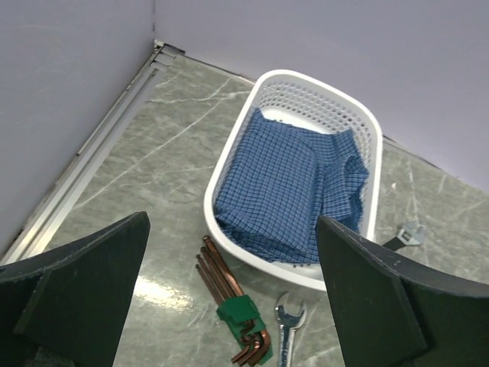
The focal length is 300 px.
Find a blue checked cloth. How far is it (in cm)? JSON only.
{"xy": [293, 175], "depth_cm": 47.7}
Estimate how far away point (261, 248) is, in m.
0.438
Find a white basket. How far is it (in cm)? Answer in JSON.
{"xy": [289, 97], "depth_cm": 56.4}
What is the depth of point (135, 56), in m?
0.554
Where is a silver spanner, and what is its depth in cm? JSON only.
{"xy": [289, 323], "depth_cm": 42.3}
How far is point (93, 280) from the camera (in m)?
0.096
